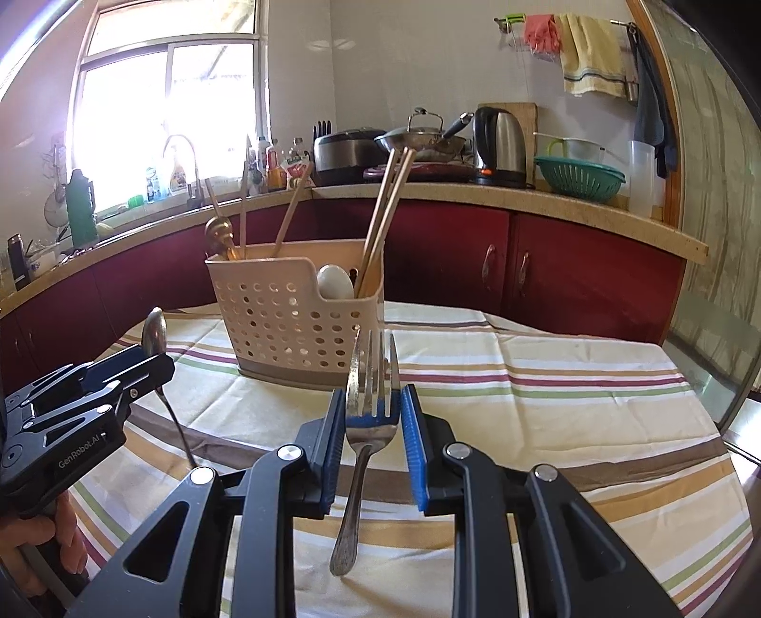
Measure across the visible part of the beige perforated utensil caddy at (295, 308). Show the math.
Real size ≈ 15.7 cm
Edge pixels: (293, 242), (298, 386)
Apparent size = √((298 − 293)² + (386 − 242)²) = 144 px
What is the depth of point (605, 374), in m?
0.278
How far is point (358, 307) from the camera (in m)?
0.254
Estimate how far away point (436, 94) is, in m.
0.963
